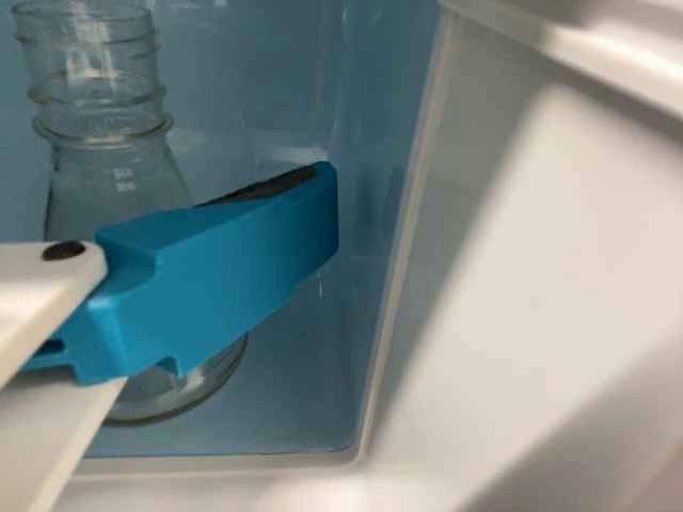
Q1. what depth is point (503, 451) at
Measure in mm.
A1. approx. 77 mm

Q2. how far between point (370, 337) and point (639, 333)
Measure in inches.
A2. approx. 4.8 in

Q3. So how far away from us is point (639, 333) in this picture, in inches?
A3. approx. 1.9 in

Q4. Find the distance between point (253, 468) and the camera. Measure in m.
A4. approx. 0.174 m

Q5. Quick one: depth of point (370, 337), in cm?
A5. approx. 16.8 cm

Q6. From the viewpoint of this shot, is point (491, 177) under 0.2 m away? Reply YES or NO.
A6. YES

